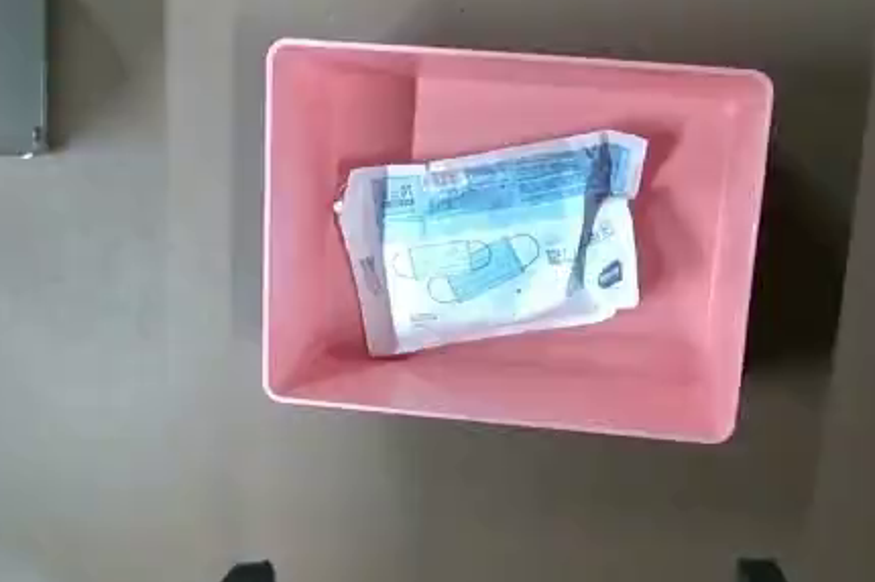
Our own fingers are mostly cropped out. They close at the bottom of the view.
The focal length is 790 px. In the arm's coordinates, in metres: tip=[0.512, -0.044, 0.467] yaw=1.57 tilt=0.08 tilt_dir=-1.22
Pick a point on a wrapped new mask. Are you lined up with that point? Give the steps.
Wrapped new mask: pixel (491, 245)
Where the gripper would land: (592, 282)
Error right in the picture ≈ -0.074 m
Error up in the picture ≈ 0.028 m
Picture right, in the arm's axes = (cos(yaw), sin(yaw)) = (cos(1.57), sin(1.57)) = (0.001, 1.000)
Picture up, in the arm's axes = (-sin(yaw), cos(yaw)) = (-1.000, 0.001)
Move = error right × picture right + error up × picture up = -0.074 × (0.001, 1.000) + 0.028 × (-1.000, 0.001) = (-0.028, -0.074) m
New position = tip + move = (0.512, -0.044) + (-0.028, -0.074) = (0.484, -0.118) m
Distance to move = √((-0.028)² + (-0.074)²) = 0.079 m
Lined up (within 0.02 m)? 0.079 ≥ 0.02, so no
